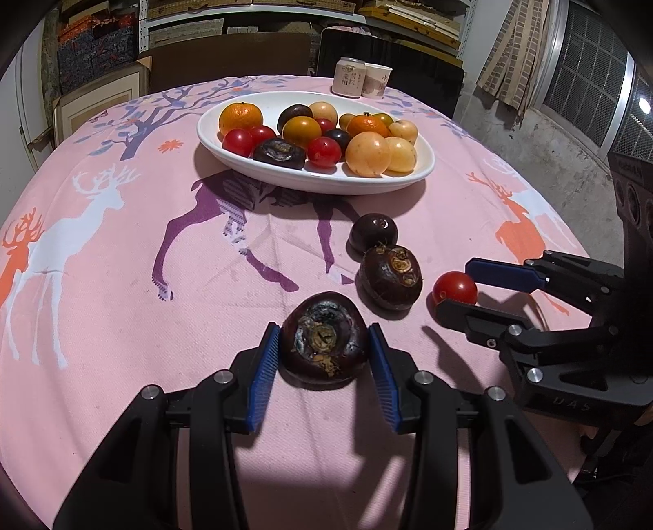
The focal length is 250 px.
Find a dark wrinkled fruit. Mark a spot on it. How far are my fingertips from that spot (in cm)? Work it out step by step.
Where the fingertips would meet: pixel (321, 333), depth ≈ 13.1 cm
Dark wrinkled fruit: pixel (323, 345), depth ≈ 10.8 cm
Forward = object depth - fingertip depth = 10.8 - 13.1 = -2.3 cm
Right of the fingertips ≈ 0.1 cm
Down from the fingertips ≈ -0.1 cm
Straight-line distance = √(forward² + right² + down²) = √((-2.3)² + 0.1² + (-0.1)²) = 2.3 cm
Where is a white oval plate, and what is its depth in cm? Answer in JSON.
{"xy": [336, 183], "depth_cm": 16.4}
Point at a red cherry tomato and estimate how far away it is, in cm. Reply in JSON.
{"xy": [323, 151], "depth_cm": 19.9}
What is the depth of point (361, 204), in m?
0.201
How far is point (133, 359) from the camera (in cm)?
10.0
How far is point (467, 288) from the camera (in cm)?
13.5
